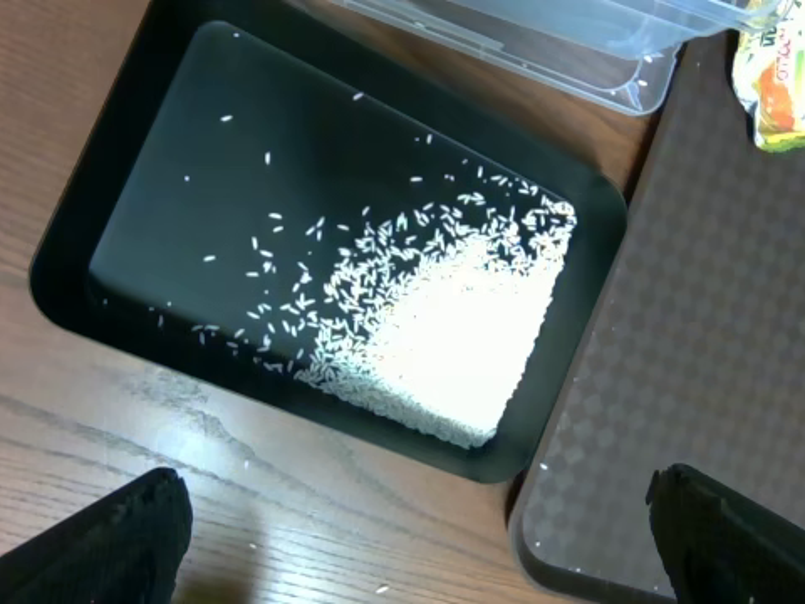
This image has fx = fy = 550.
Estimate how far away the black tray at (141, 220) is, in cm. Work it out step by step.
Physical size ~ 30.0 cm
Edges: (93, 133), (581, 332)
Size in pixels = sqrt((581 - 93)**2 + (332 - 133)**2) = 527 px
Distance = focal length * physical size / size in pixels = 550 * 30.0 / 527 = 31.3 cm
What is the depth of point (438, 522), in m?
0.34
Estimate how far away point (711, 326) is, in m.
0.37
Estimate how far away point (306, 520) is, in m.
0.33
